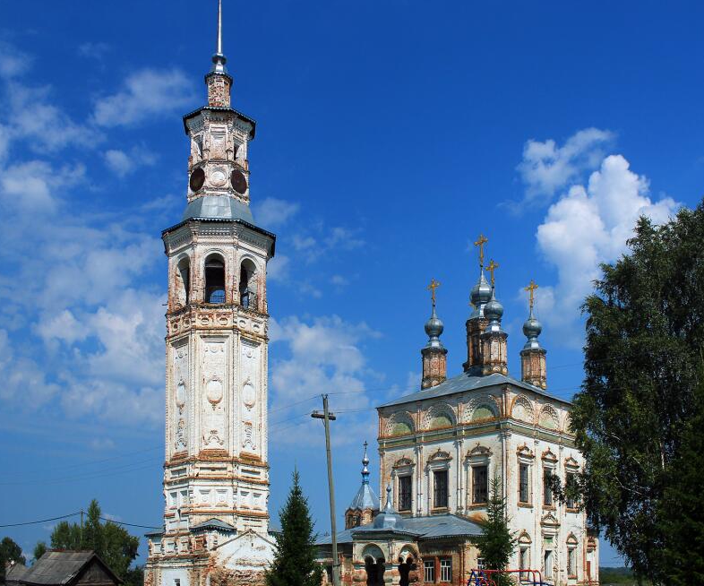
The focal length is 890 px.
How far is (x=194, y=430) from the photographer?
3266 centimetres

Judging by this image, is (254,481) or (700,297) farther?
(254,481)

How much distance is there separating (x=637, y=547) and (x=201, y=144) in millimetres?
22226

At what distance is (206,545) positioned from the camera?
101ft

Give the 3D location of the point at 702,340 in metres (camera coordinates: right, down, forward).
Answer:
(10.90, 1.46, 27.54)

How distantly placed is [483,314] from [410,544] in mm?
13615

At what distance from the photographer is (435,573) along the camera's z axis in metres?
36.1

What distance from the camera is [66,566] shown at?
4134 cm

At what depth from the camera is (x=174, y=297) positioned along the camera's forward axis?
35.2 metres

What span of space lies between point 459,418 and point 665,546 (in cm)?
1882

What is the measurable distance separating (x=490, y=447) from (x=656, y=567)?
46.0ft

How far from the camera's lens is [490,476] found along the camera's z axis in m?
38.8

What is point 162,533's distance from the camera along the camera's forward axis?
32.6m

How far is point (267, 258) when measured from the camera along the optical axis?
3613 centimetres

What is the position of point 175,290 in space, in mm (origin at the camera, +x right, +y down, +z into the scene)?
(-6985, -90, 35258)

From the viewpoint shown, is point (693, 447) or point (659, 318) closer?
point (693, 447)

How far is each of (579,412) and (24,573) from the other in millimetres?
29514

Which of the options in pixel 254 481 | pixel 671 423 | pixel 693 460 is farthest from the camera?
pixel 254 481

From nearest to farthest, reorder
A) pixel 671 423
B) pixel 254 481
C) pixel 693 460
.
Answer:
pixel 693 460 → pixel 671 423 → pixel 254 481

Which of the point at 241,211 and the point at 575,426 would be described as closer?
the point at 575,426

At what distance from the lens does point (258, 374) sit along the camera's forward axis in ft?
113

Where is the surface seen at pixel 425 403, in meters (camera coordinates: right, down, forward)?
(3.50, 5.24, 42.22)

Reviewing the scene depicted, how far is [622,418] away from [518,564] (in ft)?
39.6
